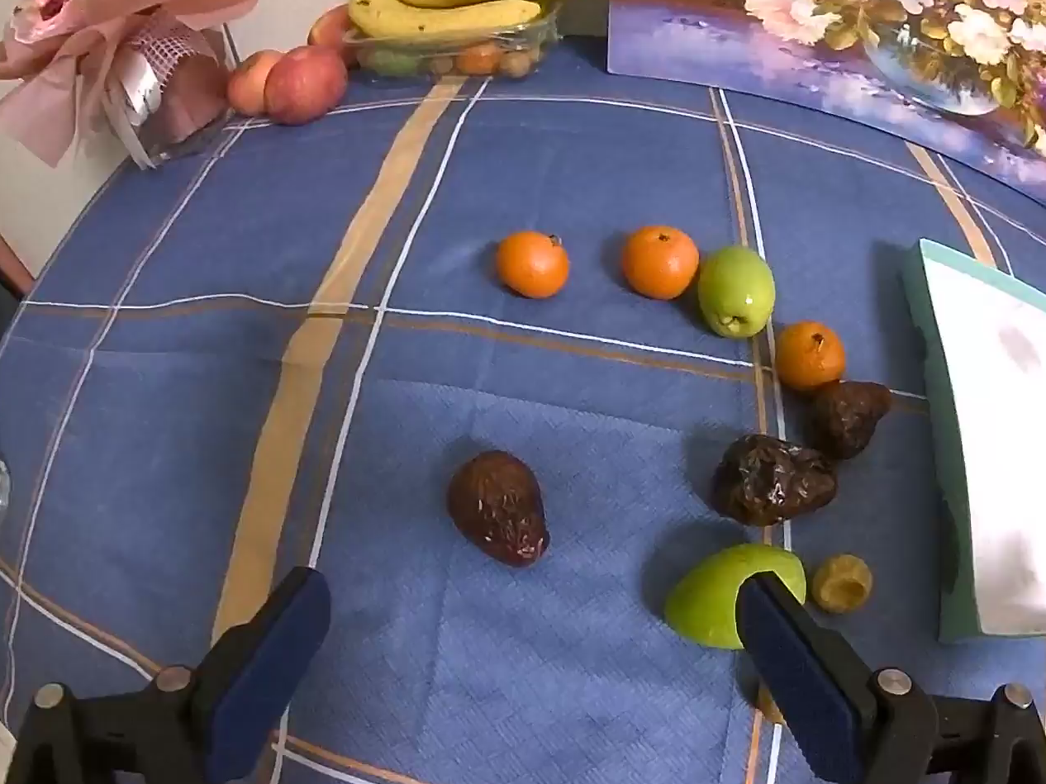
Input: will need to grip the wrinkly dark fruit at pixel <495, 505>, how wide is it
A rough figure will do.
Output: About 4 centimeters
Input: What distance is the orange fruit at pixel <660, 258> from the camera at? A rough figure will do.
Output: About 22 centimeters
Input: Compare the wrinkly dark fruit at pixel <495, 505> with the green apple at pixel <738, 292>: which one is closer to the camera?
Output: The wrinkly dark fruit
